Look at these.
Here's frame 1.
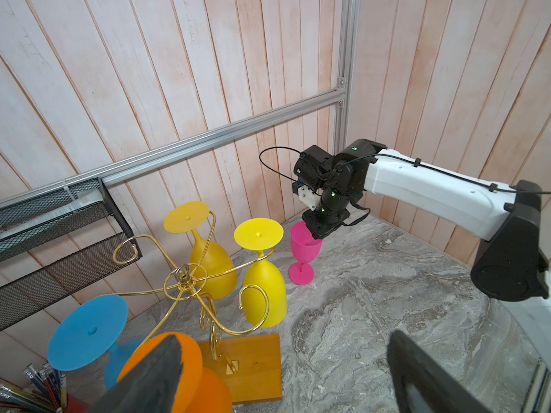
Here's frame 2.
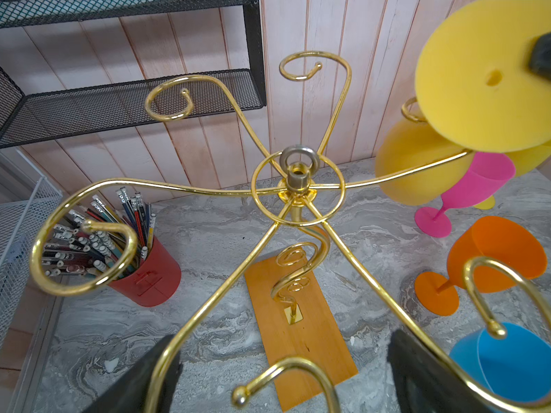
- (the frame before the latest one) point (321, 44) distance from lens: 706 millimetres
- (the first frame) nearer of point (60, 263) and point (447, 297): point (60, 263)
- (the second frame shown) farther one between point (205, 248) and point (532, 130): point (205, 248)
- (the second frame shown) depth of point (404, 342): 81 millimetres
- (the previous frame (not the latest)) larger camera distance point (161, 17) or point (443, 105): point (443, 105)
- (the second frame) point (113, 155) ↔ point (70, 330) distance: 304 millimetres
